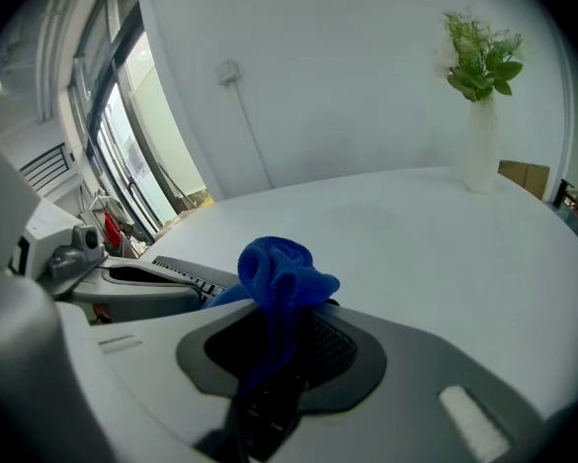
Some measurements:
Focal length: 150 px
The cloth located at (278, 267) or the spot at (363, 189): which one is nearer the camera?
The cloth located at (278, 267), I think.
Pick the nearer of the spot at (172, 134) and the spot at (408, 155).
The spot at (408, 155).
So how much further back is the spot at (358, 220) than the spot at (206, 288), then? Give it in inches.
Depth difference is 2.8 inches.
The spot at (205, 144) and the spot at (393, 121): which is further from the camera?
My answer is the spot at (205, 144).
what is distance between the spot at (172, 134) and the cloth located at (278, 267)
Give it in inches.
I get 61.7 inches.
